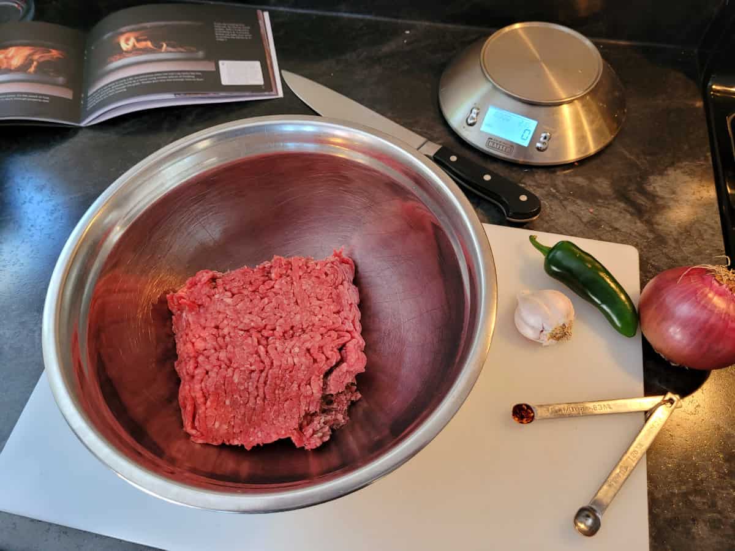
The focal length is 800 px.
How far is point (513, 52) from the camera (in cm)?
84.9
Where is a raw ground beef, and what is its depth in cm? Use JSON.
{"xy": [269, 351], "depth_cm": 68.8}
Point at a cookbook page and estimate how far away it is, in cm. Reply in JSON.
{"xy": [177, 56], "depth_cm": 90.8}
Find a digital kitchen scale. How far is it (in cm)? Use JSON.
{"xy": [533, 95], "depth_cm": 81.8}
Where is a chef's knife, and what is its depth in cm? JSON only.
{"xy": [444, 157], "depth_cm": 82.5}
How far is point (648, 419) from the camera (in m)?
0.70
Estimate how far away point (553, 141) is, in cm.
84.0
